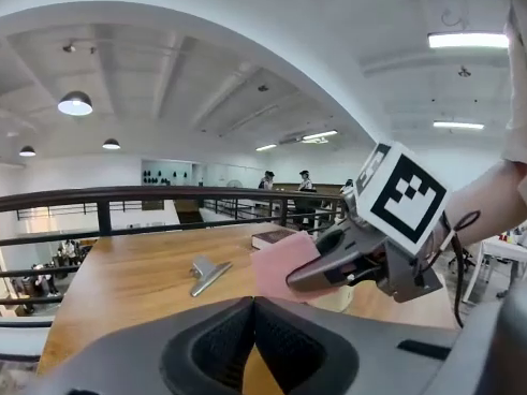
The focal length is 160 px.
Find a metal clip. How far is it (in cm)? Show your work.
Location: (203, 269)
Endpoints: (194, 260), (213, 282)
Span in pixels = √((213 - 194)² + (282 - 260)²) = 29 px
Physical span ≈ 7.1 cm
Depth = focal length × physical span / span in pixels = 160 × 7.1 / 29 = 39.2 cm
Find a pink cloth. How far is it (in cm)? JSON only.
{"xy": [274, 262], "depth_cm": 20.1}
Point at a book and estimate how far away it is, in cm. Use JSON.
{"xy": [262, 239], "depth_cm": 59.7}
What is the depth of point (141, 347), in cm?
4.6
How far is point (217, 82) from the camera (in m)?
2.968
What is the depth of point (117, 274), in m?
0.336
